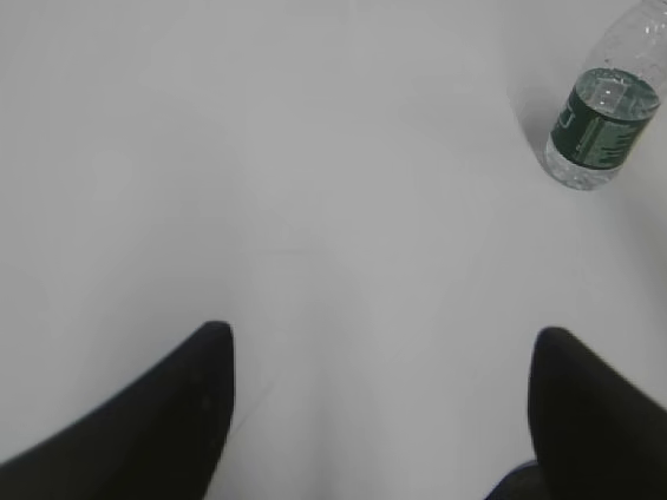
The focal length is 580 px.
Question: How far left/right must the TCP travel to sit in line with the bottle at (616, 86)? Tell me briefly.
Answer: About 0.162 metres right, I think.

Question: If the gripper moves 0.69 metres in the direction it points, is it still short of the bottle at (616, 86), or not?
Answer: no

